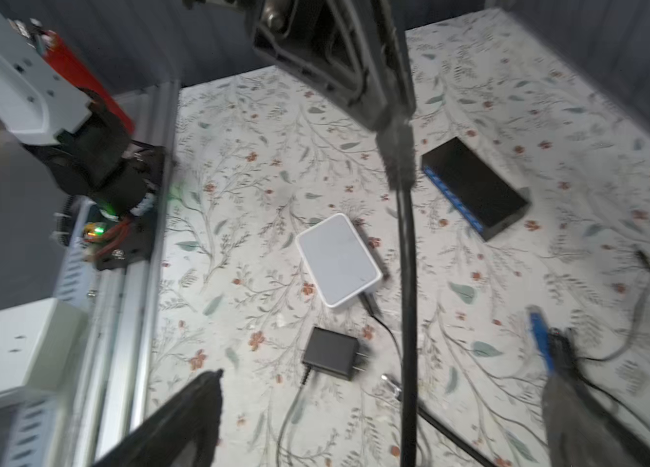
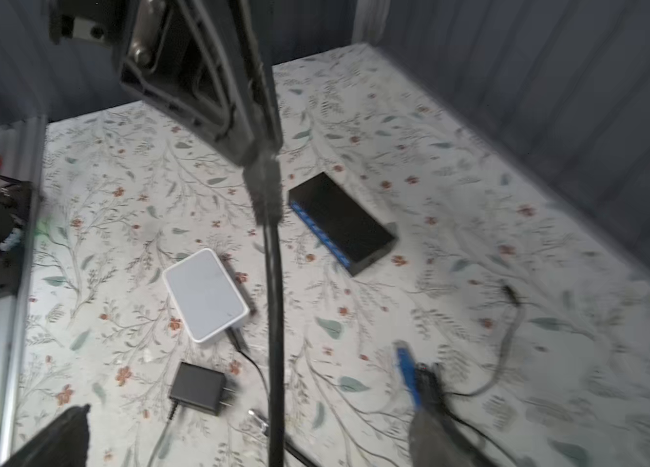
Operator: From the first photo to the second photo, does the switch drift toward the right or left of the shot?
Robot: left
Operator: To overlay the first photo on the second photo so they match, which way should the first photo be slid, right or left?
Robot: left
